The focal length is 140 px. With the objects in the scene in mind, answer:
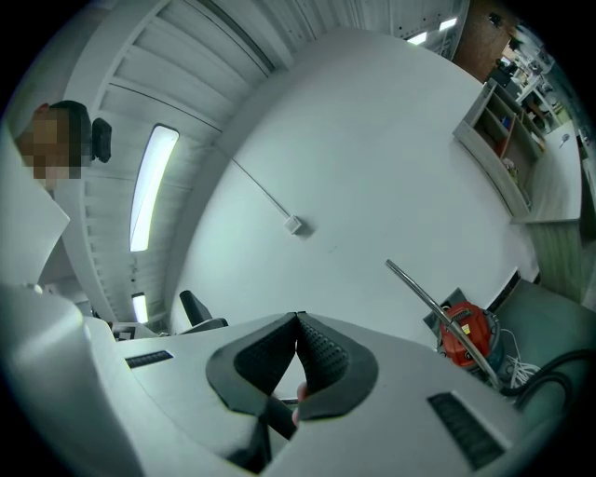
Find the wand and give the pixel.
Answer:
(438, 312)

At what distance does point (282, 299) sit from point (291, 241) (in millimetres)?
414

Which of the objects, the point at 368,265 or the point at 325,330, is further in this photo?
the point at 368,265

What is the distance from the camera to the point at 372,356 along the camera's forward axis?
0.151 ft

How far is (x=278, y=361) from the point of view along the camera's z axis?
8.0 cm

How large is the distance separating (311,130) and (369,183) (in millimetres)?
528

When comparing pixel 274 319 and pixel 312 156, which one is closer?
pixel 274 319

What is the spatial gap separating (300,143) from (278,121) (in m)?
0.316

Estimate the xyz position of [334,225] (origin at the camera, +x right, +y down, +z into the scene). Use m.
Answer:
(0.210, -0.075, 0.783)

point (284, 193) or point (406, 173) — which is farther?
point (284, 193)

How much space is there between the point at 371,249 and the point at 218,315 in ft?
5.044

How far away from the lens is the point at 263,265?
988 millimetres

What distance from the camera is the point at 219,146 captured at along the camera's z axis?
1.172 meters

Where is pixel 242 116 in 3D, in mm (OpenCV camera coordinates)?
(-533, -1181, 1051)

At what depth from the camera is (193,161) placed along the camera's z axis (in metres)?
1.153

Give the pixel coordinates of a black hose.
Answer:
(559, 375)

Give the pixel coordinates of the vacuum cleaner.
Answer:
[466, 338]

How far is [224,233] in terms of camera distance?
1.140 meters

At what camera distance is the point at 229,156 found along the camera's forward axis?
1.105 metres

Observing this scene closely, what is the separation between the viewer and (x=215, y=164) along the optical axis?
3.901 feet
